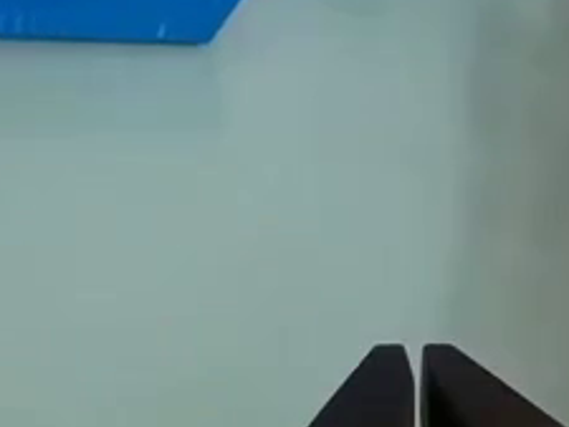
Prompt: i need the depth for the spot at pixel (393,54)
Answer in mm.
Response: Approx. 451 millimeters

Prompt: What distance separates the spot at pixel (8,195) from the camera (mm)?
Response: Approx. 326 millimeters

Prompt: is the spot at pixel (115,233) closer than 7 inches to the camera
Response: No

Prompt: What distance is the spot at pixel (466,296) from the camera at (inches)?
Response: Approx. 14.3 inches

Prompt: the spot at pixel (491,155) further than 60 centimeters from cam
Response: No

